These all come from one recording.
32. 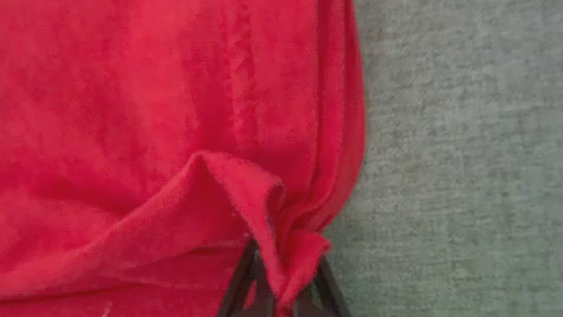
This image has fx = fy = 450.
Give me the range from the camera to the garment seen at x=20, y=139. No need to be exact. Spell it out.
four inches

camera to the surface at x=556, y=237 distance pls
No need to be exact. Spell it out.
three inches

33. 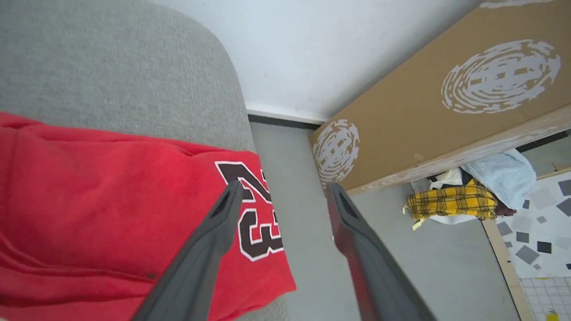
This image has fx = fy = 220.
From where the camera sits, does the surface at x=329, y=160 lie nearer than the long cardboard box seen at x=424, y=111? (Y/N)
N

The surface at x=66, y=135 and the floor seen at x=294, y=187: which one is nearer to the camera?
the surface at x=66, y=135

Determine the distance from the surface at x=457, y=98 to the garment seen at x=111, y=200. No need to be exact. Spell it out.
twenty-three inches

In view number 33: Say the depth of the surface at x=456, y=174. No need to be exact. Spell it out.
forty inches

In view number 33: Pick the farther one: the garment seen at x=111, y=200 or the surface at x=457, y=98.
the surface at x=457, y=98

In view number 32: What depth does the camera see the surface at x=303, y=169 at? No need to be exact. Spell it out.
four inches

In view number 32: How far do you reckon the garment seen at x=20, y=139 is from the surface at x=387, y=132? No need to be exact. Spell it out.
three inches

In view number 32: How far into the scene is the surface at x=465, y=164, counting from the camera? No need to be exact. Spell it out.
four inches

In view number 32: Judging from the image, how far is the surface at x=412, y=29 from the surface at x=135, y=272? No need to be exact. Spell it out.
three inches

